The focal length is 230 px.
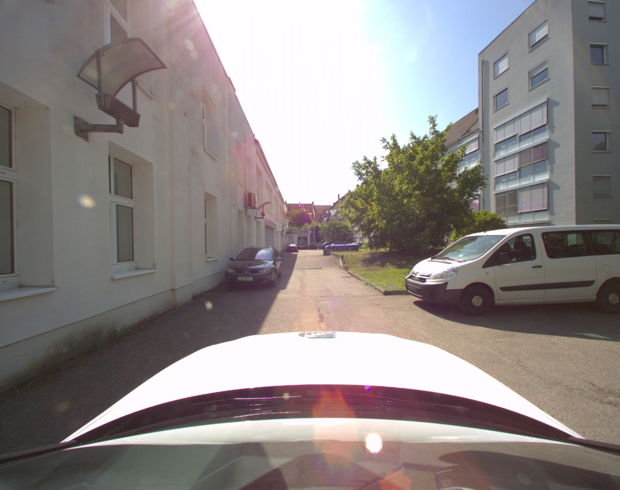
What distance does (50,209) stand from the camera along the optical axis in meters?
3.00

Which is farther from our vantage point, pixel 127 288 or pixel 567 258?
pixel 567 258

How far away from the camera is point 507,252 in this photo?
5802 mm

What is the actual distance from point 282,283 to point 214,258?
2.71m

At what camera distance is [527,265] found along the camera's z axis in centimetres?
497

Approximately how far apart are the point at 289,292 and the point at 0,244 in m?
5.67

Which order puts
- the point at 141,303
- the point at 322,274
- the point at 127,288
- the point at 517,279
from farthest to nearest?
the point at 322,274 > the point at 517,279 > the point at 141,303 > the point at 127,288

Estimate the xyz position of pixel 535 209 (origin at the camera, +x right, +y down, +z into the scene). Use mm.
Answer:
(17732, -2716, 18629)

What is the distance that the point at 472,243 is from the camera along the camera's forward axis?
5518 millimetres

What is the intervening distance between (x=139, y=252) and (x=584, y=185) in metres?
25.6

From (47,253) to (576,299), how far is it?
373 inches

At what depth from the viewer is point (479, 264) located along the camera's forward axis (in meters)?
4.98

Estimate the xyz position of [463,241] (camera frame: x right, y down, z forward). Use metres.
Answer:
(3.85, -0.04, 6.00)

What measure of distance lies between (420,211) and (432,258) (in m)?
7.63

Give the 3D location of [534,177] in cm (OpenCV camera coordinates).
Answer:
(1781, -526, 1881)

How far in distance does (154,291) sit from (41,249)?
2181 mm

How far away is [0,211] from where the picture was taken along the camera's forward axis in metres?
3.05

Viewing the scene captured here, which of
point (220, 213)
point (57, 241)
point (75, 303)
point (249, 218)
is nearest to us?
point (57, 241)

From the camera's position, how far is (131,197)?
4.93m

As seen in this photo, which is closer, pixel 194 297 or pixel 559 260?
pixel 559 260

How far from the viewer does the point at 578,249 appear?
17.3 feet

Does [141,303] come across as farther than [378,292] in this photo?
No

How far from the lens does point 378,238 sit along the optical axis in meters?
15.7
